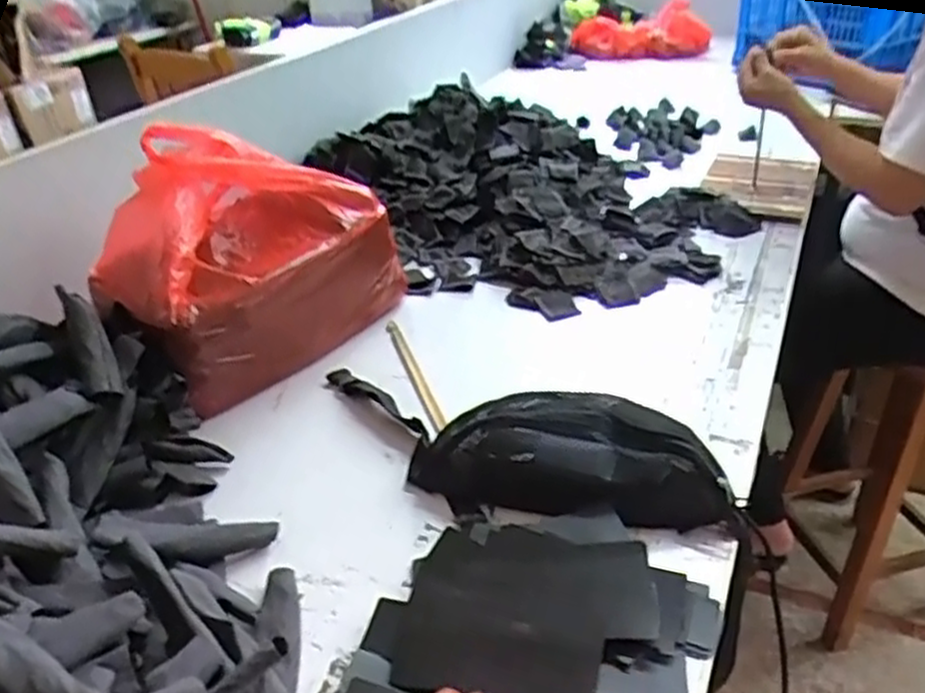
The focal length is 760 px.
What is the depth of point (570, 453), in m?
0.693
